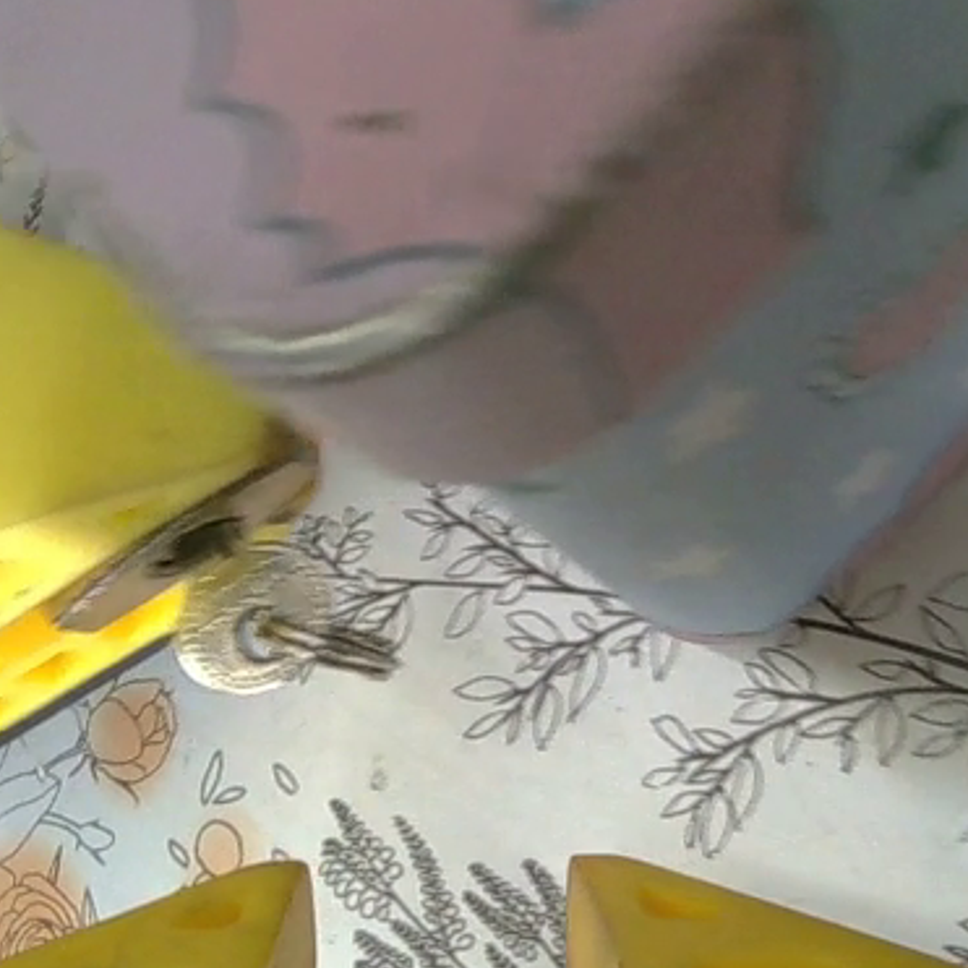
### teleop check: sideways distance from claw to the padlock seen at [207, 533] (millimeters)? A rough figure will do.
23 millimeters to the left

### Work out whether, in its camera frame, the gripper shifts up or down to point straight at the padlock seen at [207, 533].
up

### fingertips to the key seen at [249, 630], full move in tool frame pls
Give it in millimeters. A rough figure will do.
20 millimeters to the left; 16 millimeters up; 23 millimeters forward

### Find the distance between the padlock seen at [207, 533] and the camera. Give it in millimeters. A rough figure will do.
100 millimeters

